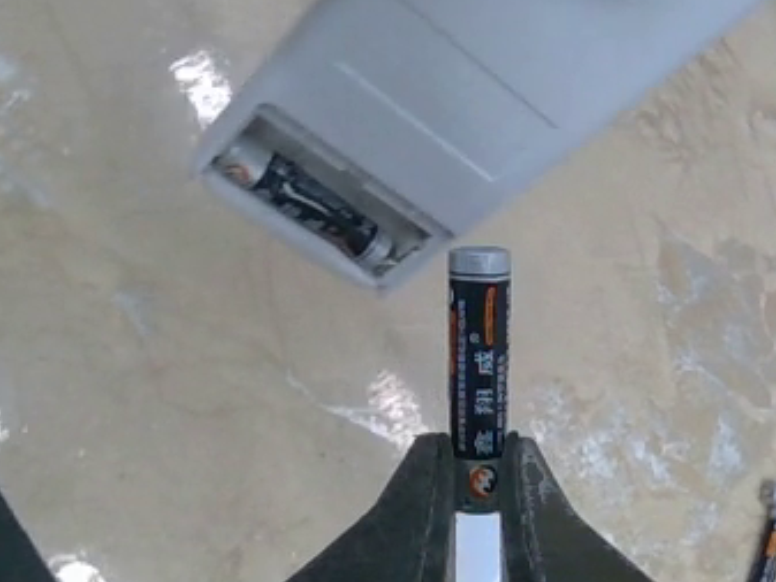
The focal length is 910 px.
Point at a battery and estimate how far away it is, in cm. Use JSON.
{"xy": [477, 267], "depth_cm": 13.8}
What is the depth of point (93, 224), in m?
0.325
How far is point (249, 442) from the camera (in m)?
0.329
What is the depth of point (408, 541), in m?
0.096
